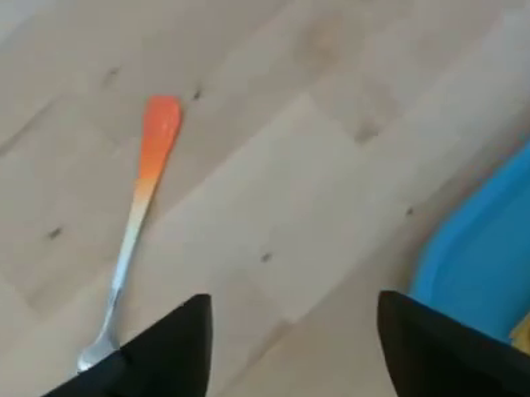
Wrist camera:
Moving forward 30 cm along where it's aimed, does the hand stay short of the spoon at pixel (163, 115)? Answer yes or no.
no
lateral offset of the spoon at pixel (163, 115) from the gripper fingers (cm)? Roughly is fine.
6 cm to the left
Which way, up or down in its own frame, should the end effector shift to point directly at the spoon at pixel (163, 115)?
up
